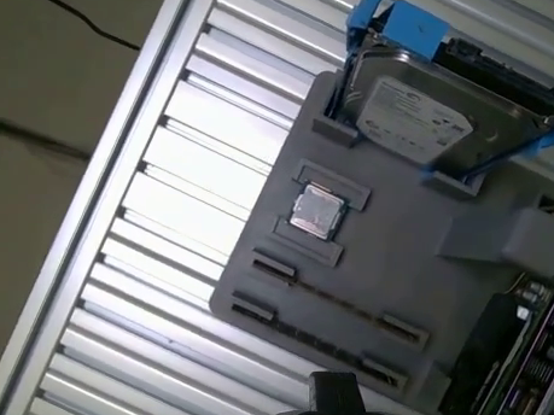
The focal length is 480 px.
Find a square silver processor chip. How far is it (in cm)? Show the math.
Location: (318, 210)
Edge pixels: (295, 200), (338, 222)
Span in pixels = √((338 - 295)² + (222 - 200)²) = 48 px
Physical span ≈ 3.6 cm
Depth = focal length × physical span / span in pixels = 480 × 3.6 / 48 = 36.0 cm
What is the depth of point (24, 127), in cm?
112.5
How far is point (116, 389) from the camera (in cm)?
37.9
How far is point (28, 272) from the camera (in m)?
1.135
